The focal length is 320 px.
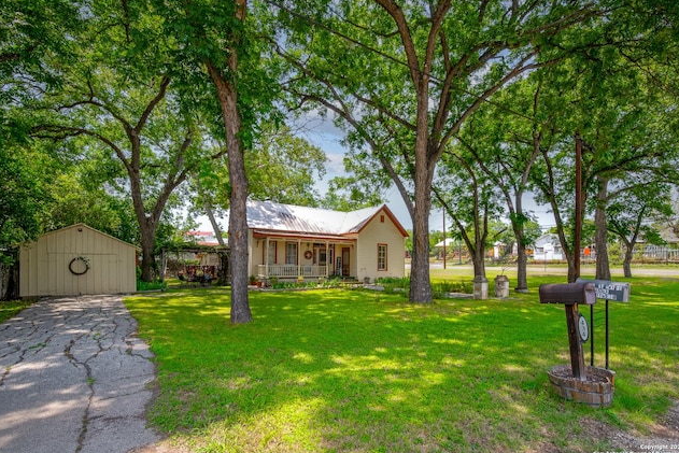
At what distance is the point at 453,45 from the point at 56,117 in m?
17.1

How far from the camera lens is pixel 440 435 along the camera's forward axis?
2.70 m

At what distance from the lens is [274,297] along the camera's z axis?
41.4 ft

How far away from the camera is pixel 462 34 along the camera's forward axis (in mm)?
10120

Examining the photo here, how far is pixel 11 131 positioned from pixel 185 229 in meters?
20.2

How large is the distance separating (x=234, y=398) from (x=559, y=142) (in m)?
17.4

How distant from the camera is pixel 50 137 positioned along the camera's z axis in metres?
13.9

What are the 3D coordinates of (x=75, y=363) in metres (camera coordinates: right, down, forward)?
(-3.88, 2.01, 4.68)

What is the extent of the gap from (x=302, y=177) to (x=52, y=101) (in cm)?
1466

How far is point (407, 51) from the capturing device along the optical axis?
32.5 ft

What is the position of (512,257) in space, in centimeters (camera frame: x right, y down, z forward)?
(2684, 485, 4887)

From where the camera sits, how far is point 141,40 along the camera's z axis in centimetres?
684

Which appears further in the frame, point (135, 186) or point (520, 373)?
point (135, 186)

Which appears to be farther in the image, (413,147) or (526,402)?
(413,147)

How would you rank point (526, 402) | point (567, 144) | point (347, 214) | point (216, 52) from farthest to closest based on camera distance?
point (347, 214), point (567, 144), point (216, 52), point (526, 402)

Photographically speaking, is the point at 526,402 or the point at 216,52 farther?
the point at 216,52

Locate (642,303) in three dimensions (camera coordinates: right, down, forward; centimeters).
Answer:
(1024, 262, 1061)

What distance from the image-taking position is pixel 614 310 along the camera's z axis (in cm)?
929

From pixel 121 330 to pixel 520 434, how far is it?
7.40 metres

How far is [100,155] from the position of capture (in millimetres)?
17273

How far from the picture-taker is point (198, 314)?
8731mm

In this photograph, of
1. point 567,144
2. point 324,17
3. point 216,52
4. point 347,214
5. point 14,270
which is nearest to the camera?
point 216,52

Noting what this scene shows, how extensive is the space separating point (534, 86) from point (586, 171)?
4763 mm
